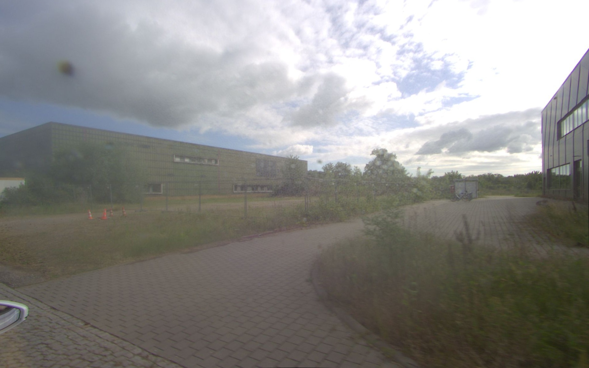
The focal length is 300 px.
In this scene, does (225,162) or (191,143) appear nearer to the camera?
(191,143)

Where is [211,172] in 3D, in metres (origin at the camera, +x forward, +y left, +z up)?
(62.18, 17.17, 3.41)

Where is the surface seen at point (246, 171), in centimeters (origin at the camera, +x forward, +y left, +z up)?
(7131, 1141, 401)

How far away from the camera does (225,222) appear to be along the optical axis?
1227 cm

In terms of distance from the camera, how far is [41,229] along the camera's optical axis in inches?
484

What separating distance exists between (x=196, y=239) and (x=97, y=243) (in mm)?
3188

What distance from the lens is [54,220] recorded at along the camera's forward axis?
52.5 feet

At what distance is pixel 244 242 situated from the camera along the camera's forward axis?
8.46 meters

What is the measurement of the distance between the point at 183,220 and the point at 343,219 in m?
7.55

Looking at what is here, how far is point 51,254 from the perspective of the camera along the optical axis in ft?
24.2

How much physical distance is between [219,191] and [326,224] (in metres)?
54.1

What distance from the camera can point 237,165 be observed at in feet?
225

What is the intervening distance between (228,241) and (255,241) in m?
0.80

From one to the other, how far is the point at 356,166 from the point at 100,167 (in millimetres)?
26170

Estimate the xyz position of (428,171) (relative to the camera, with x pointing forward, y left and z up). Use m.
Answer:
(32.69, -14.45, 1.87)

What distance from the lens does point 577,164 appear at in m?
23.5

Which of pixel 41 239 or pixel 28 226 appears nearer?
pixel 41 239

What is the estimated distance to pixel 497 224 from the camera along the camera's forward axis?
36.4 ft

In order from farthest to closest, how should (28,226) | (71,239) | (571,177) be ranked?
(571,177)
(28,226)
(71,239)

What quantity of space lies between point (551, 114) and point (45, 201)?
4901cm

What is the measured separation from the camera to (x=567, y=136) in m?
25.7

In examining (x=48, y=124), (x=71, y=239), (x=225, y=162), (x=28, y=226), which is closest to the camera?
(x=71, y=239)

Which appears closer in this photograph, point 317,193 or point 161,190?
point 161,190
